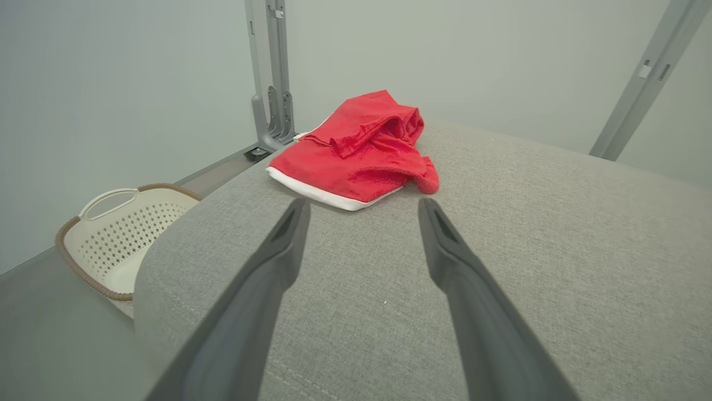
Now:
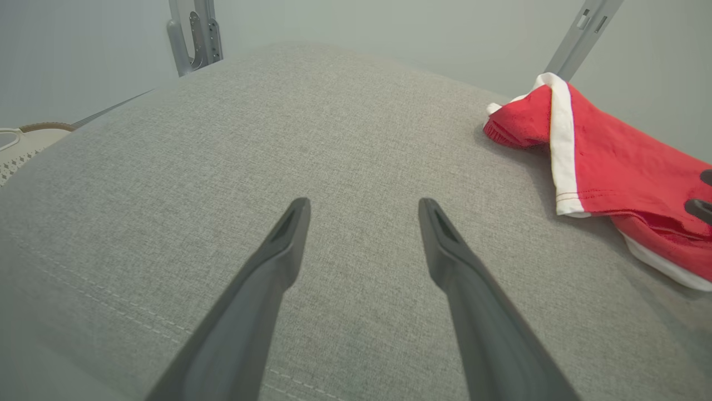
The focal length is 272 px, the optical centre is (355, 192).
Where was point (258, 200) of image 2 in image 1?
[364, 265]
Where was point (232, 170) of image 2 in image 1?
[338, 237]
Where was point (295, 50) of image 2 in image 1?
hidden
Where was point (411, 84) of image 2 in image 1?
[479, 148]
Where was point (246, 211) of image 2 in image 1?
[355, 275]
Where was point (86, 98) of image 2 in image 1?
[186, 162]
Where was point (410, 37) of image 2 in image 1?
[465, 96]
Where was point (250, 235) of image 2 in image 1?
[362, 298]
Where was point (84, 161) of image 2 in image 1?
[221, 229]
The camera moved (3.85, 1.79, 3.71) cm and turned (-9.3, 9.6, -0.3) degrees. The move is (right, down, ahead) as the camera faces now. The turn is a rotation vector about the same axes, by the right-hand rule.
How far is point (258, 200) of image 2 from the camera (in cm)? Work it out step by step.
Same point in image 1: (364, 265)
Lens distortion: small
Corrected for the turn = (364, 265) rotated by (9.3, -9.6, 0.3) degrees = (318, 220)
Parallax in x = 318 - 258 = 60 px
Pixels from centre = 318 - 355 = -37 px
Depth = (focal length * move right - pixels from centre * move ahead) / parallax = (272 * 3.85 - (-37) * 3.71) / 60 = (1047.2 - (-137.27)) / 60 = 1184.47 / 60 = 19.7 cm
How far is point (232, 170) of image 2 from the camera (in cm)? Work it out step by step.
Same point in image 1: (338, 237)
Lens distortion: small
Corrected for the turn = (338, 237) rotated by (9.3, -9.6, 0.3) degrees = (292, 193)
Parallax in x = 292 - 232 = 60 px
Pixels from centre = 292 - 355 = -63 px
Depth = (focal length * move right - pixels from centre * move ahead) / parallax = (272 * 3.85 - (-63) * 3.71) / 60 = (1047.2 - (-233.73)) / 60 = 1280.93 / 60 = 21.3 cm
